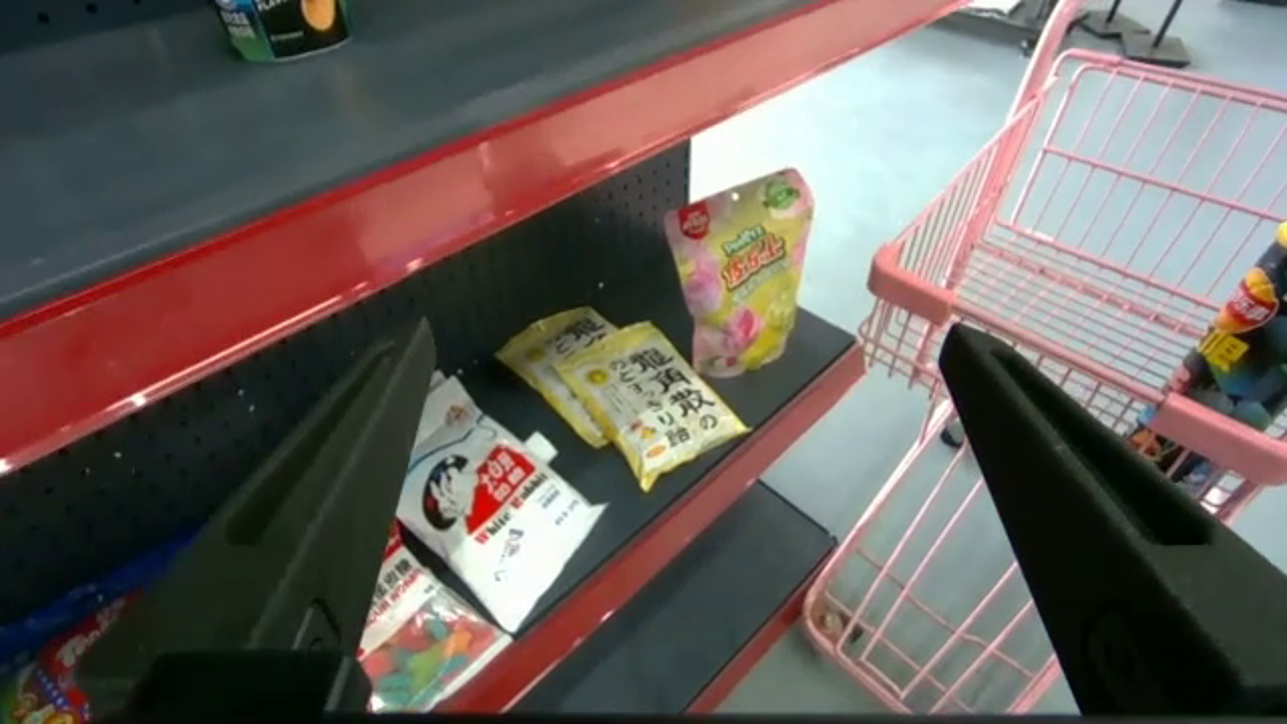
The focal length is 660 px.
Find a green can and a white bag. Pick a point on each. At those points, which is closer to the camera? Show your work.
Green can: at (278, 29), depth ≈ 33.1 cm
White bag: at (493, 511), depth ≈ 57.3 cm
Depths: 33.1 < 57.3
Closer: green can
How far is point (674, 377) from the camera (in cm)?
69.5
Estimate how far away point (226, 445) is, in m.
0.586
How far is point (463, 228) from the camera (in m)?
0.277
